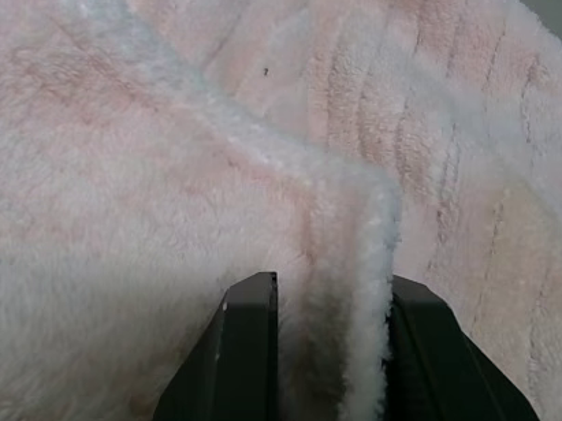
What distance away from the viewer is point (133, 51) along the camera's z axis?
0.335 ft

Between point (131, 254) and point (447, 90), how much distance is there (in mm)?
88

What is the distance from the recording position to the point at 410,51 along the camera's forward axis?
14.5 cm

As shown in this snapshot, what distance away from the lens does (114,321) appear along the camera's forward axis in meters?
0.09

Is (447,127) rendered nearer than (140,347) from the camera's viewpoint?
No

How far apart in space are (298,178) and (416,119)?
3.7 cm

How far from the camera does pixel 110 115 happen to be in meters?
0.10

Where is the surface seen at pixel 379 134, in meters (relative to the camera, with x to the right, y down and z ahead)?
(0.022, -0.017, 0.122)

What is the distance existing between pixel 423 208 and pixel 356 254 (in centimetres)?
3.1

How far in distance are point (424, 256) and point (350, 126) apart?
0.117 feet

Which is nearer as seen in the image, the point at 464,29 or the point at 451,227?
the point at 451,227

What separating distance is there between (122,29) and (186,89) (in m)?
0.02

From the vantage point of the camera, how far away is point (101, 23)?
0.10 metres

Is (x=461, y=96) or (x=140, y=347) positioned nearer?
(x=140, y=347)

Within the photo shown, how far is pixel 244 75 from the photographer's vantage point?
0.13 m

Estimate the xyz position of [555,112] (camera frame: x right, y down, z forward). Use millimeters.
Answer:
(71, -25, 142)

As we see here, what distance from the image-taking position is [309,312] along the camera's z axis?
8.9cm

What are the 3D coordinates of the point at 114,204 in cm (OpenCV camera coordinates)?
(-3.1, -0.1, 9.9)

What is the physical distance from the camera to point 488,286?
102 mm

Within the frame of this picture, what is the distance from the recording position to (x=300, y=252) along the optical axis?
0.10 metres
